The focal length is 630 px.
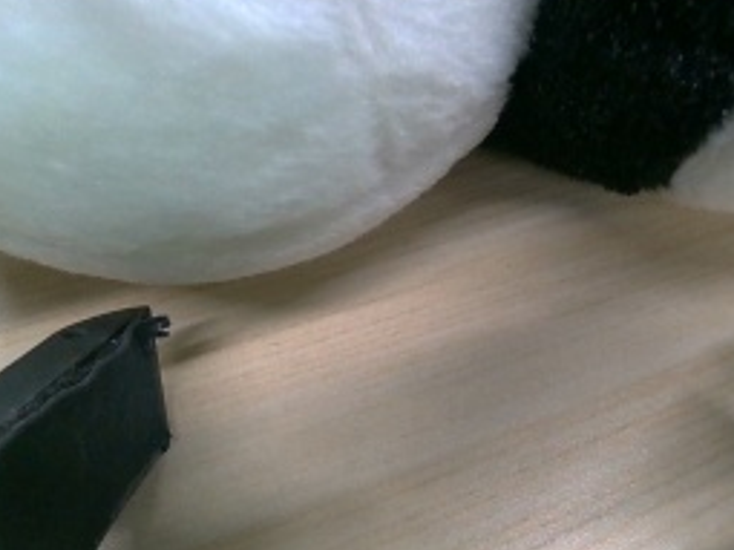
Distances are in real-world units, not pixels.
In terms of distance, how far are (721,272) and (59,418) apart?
0.364 feet

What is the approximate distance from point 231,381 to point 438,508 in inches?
1.60

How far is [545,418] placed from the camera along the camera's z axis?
0.10 metres

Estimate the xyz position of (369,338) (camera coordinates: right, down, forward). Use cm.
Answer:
(0.1, 1.1, 11.1)

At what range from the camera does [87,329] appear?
82 mm

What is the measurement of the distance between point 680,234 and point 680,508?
0.05 m

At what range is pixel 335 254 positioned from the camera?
119mm

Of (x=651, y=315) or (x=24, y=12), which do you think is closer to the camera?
(x=24, y=12)

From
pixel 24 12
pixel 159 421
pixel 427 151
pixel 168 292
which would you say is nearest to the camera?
pixel 24 12

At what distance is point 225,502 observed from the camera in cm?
9.8

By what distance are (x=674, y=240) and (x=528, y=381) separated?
4.3cm

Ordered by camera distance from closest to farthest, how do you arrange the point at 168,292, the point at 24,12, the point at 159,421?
the point at 24,12 → the point at 159,421 → the point at 168,292

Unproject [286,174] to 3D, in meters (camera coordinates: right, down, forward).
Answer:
(-0.008, -0.010, 0.064)

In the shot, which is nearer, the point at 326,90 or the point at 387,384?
the point at 326,90

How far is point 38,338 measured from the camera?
114 millimetres

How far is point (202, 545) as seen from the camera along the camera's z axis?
9.5 cm

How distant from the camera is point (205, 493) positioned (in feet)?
0.32

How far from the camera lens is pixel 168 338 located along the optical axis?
113mm

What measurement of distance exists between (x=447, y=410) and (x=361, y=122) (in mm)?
58

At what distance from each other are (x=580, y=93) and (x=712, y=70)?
0.052 feet

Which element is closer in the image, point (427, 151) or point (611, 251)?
point (427, 151)

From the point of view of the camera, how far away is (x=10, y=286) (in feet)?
0.39

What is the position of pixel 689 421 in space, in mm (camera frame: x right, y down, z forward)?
(54, 25, 101)
